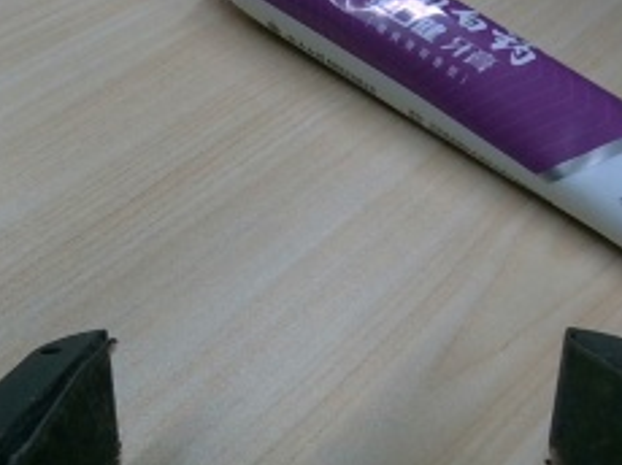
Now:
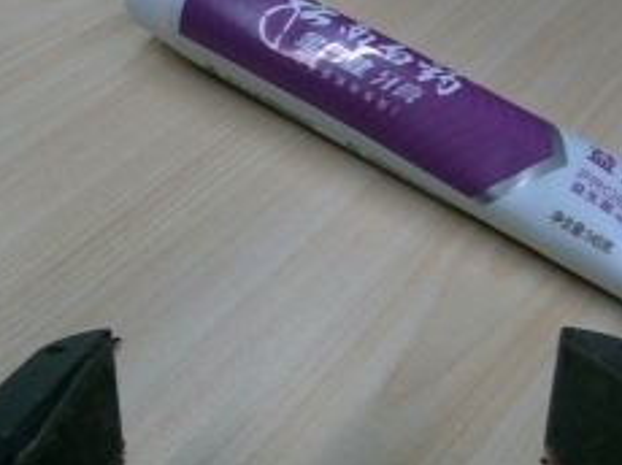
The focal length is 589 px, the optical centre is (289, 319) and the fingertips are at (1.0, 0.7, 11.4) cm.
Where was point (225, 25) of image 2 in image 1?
out of view
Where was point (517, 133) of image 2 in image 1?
[591, 110]
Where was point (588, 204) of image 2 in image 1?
out of view
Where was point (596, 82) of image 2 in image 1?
out of view
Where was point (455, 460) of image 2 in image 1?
[508, 440]
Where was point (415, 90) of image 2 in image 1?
[487, 58]
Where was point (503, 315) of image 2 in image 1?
[563, 297]
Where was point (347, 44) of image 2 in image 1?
[419, 7]
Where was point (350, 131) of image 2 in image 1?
[415, 98]
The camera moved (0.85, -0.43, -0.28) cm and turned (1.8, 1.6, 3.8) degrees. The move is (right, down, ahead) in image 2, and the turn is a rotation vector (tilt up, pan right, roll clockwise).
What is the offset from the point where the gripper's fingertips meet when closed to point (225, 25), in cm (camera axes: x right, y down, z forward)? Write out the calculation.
Same point in image 1: out of view, so can't triangulate
Estimated depth ≈ 16.8 cm
Right of the camera = (x - centre x) × depth / focal length = (225 - 289) × 16.8 / 589 = -1.8 cm
Down from the camera = (y - centre y) × depth / focal length = (25 - 319) × 16.8 / 589 = -8.4 cm
Offset = (right, down, depth) - fingertips = (-1.8, -8.4, 16.8) - (1.0, 0.7, 11.4) = (-2.8, -9.1, 5.4) cm
Between the fingers? no
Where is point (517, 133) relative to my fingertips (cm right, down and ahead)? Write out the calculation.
Same point in image 1: (591, 110)
Lens distortion: small
With the camera's turn undone = (591, 110) rotated by (-1.8, -1.6, -3.8) degrees = (554, 115)
Shift in x = 554 - 517 = 37 px
Pixels from centre = 554 - 289 = 265 px
Depth = (focal length × move right - pixels from centre × move ahead) / shift = (589 × 0.85 - 265 × (-0.28)) / 37 = (500.65 - (-74.2)) / 37 = 574.85 / 37 = 15.5 cm
Right of the camera = (x - centre x) × depth / focal length = (517 - 289) × 15.5 / 589 = 6.0 cm
Down from the camera = (y - centre y) × depth / focal length = (133 - 319) × 15.5 / 589 = -4.9 cm
Offset = (right, down, depth) - fingertips = (6.0, -4.9, 15.5) - (1.0, 0.7, 11.4) = (5.0, -5.6, 4.1) cm
Between the fingers? no
